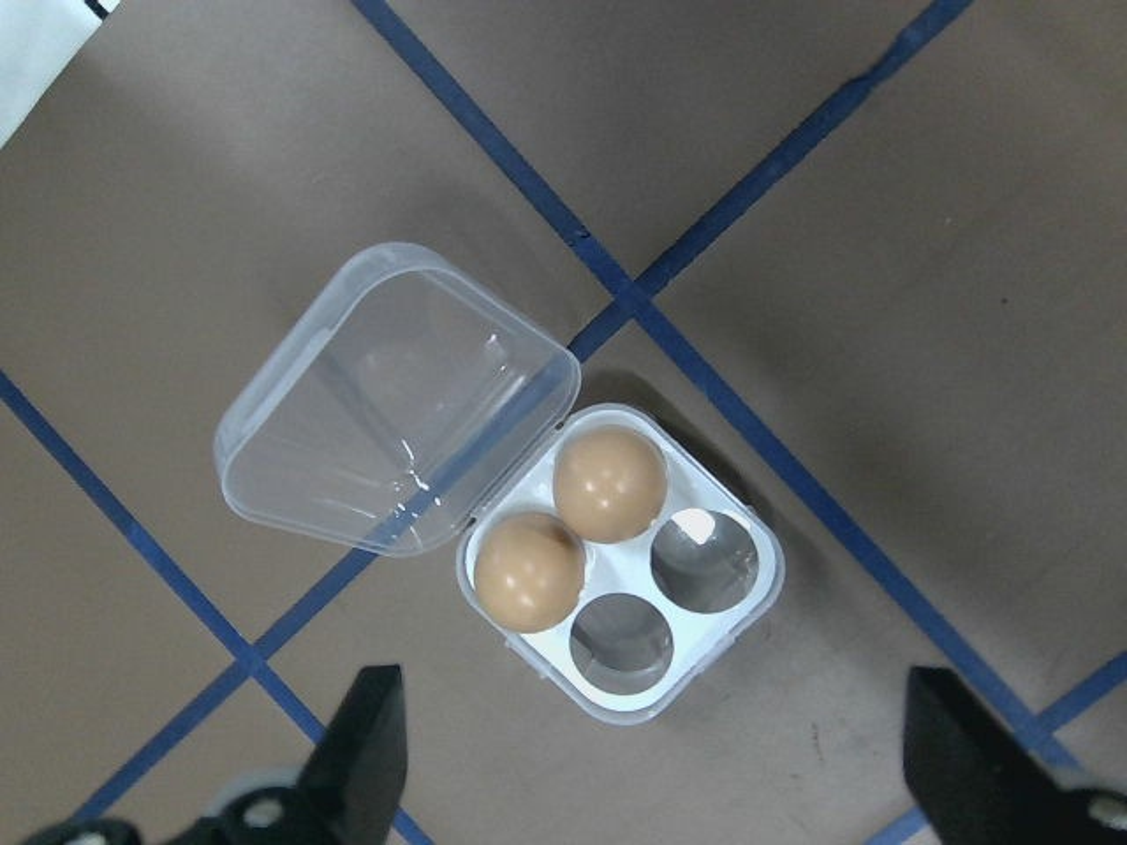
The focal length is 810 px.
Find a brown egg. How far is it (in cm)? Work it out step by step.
Position in the image: (608, 484)
Edges: (610, 426), (610, 541)
Size in pixels = 541 - 426 = 115 px
True size ~ 4.1 cm
Depth = focal length * true size / size in pixels = 810 * 4.1 / 115 = 28.9 cm
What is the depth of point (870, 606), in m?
0.335
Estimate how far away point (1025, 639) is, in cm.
32.8
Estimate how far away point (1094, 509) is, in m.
0.318
